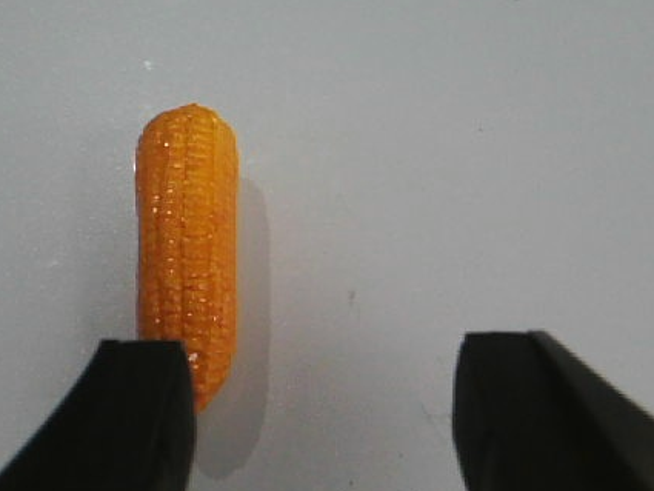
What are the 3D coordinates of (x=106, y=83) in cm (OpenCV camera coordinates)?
(-11.4, -8.4, 38.5)

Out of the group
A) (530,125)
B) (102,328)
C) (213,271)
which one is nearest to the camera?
(213,271)

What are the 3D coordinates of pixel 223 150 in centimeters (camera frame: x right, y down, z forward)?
(-4.5, -4.1, 32.4)

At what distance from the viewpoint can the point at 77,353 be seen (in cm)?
33.0

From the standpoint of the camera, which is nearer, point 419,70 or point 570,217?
point 570,217

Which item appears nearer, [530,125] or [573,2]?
[530,125]

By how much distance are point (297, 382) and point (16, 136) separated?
18.9 cm

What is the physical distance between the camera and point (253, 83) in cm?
38.2

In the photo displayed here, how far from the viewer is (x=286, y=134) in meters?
0.370

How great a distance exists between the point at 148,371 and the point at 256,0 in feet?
1.108

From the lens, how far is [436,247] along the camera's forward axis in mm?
344

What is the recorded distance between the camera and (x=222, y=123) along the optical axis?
0.331 metres

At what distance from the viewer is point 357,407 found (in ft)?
1.043

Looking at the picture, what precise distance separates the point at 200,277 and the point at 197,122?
0.070m

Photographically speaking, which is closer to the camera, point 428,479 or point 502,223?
point 428,479

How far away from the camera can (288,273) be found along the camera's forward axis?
34.1 centimetres

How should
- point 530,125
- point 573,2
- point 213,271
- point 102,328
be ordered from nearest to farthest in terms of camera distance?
point 213,271
point 102,328
point 530,125
point 573,2

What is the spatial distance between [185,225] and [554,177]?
173 millimetres

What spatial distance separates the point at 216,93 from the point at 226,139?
61mm

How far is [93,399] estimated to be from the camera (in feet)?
0.315

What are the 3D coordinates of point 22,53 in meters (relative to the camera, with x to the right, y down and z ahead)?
(-0.162, -0.102, 0.395)

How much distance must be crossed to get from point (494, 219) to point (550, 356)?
25.0cm

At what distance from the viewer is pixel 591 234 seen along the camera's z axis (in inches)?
13.54
